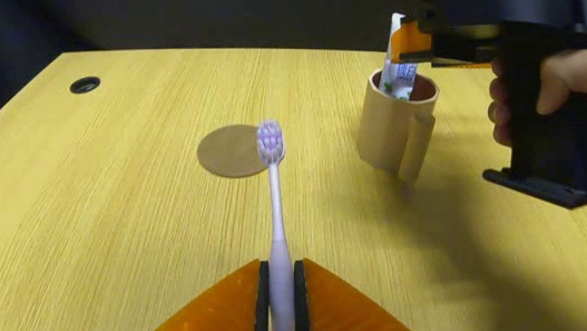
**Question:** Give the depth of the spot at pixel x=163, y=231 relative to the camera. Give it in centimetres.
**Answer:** 32.2 centimetres.

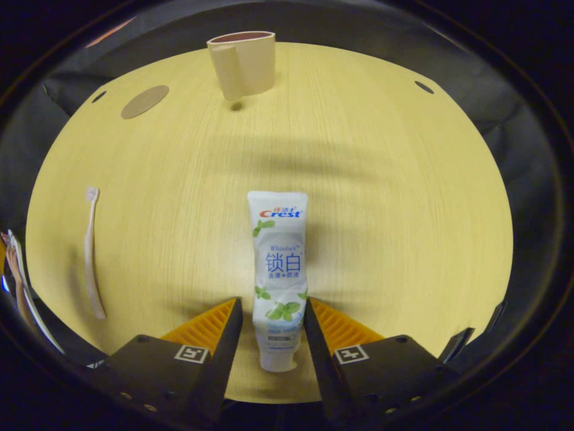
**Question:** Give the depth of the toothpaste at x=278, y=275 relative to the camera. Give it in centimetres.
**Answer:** 11.2 centimetres.

